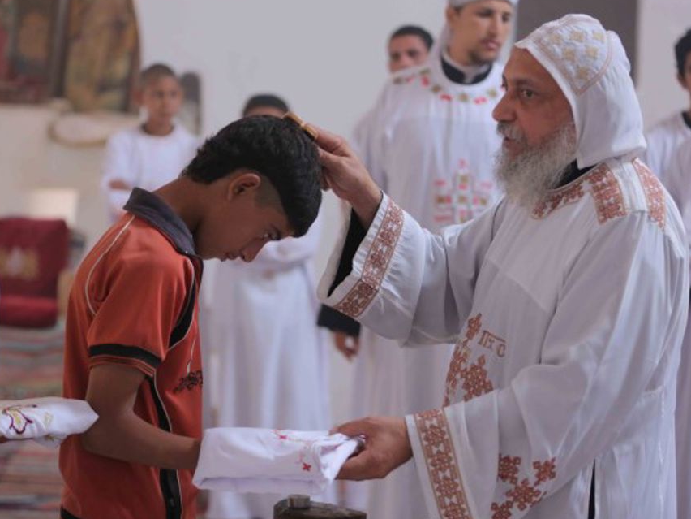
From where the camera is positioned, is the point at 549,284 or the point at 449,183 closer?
the point at 549,284

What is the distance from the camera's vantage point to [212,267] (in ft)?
27.3

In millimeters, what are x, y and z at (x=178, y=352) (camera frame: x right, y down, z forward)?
(-330, 182, 2390)

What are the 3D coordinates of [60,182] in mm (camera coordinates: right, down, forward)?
(-2272, -614, 9681)

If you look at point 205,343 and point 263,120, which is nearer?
point 263,120

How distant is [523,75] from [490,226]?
17.8 inches

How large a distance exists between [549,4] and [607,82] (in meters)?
6.16

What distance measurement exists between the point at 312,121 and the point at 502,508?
22.5 ft

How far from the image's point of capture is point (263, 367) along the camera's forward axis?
6.10 metres

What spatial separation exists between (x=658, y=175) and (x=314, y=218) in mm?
3693

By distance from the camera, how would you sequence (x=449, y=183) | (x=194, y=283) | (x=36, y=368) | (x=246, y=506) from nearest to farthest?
1. (x=194, y=283)
2. (x=449, y=183)
3. (x=246, y=506)
4. (x=36, y=368)

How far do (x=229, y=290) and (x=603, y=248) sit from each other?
3843 millimetres

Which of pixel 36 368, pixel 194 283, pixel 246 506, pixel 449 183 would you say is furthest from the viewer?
pixel 36 368

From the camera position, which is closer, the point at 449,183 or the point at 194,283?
the point at 194,283

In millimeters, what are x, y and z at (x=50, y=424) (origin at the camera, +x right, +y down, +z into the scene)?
(-516, 288, 2125)

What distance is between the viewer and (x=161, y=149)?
23.9ft

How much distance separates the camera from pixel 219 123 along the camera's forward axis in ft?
30.3

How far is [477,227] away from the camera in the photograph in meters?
3.08

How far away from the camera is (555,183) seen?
2.76 meters

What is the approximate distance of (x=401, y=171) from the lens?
4810mm

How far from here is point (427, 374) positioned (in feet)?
15.1

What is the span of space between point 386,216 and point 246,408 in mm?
3341

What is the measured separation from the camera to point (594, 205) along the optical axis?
263 cm
